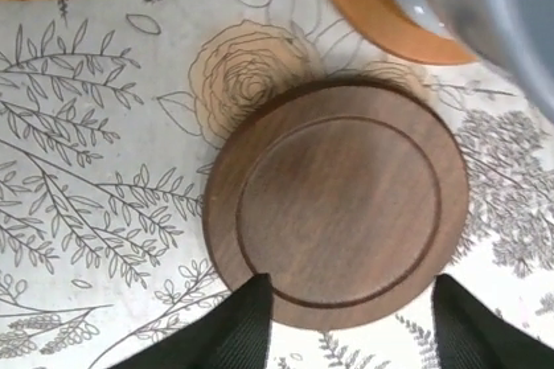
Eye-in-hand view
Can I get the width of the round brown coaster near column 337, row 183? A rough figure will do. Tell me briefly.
Somewhere near 9 cm.

